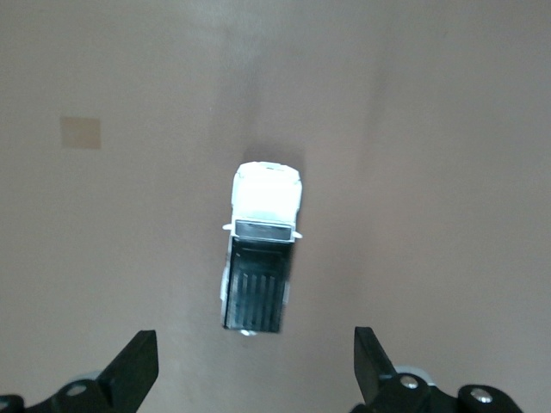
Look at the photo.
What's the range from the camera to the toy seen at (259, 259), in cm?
23.9 centimeters

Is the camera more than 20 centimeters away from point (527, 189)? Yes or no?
yes

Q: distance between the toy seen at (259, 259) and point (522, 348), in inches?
10.9 inches

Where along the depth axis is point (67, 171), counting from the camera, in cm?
25.8 centimeters

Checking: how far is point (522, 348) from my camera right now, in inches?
12.4 inches

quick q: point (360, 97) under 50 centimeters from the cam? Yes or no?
yes

